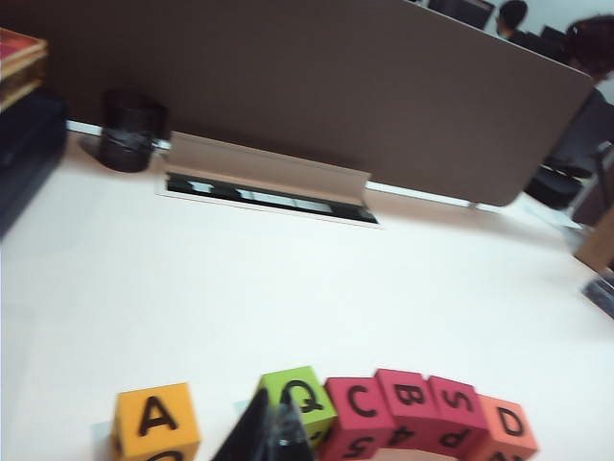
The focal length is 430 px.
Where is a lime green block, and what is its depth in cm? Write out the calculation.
Position in the image: (318, 413)
Endpoints: (278, 372), (329, 425)
Size in the image = sqrt((329 - 278)^2 + (425 - 372)^2) = 74 px
Physical size ≈ 6.0 cm
Depth = focal length * physical size / size in the image = 430 * 6.0 / 74 = 34.9 cm
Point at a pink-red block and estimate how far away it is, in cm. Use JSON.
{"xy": [363, 426], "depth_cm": 35.8}
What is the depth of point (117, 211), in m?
0.564
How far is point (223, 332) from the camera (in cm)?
45.6
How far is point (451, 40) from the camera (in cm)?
73.4
